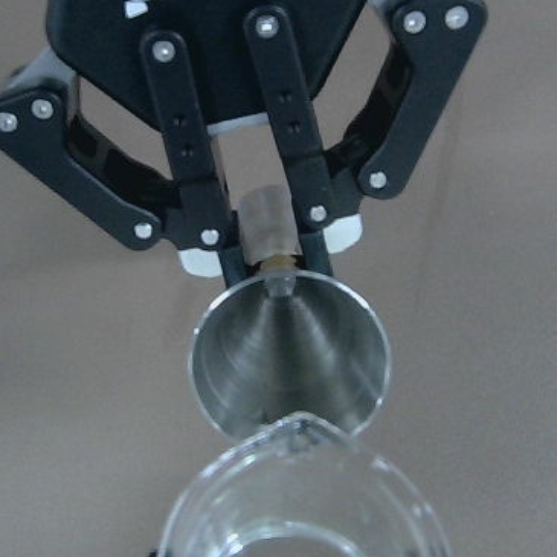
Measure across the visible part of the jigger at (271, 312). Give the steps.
Physical size ≈ 4.1 cm
Endpoints: (203, 316), (370, 307)
Apparent size = sqrt((370 - 203)^2 + (316 - 307)^2) = 167 px
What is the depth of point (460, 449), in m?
0.339
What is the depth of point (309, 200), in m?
0.189
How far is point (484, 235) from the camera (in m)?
0.361
